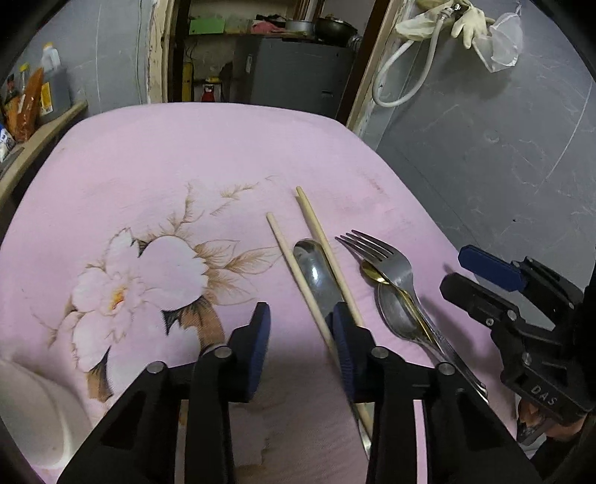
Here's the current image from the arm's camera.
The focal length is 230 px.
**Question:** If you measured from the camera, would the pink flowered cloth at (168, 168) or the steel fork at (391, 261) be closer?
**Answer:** I'd say the steel fork.

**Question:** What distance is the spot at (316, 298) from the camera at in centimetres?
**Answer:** Maybe 13.5 cm.

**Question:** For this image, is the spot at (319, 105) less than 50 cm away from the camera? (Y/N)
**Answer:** N

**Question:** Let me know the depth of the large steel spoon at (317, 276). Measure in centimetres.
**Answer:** 14.4 cm from the camera.

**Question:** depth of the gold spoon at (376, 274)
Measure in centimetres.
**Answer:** About 14.4 cm from the camera.

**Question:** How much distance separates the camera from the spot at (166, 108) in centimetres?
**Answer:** 23.8 cm from the camera.

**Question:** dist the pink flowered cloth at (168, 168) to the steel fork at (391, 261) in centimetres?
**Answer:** 19.7 cm or so.

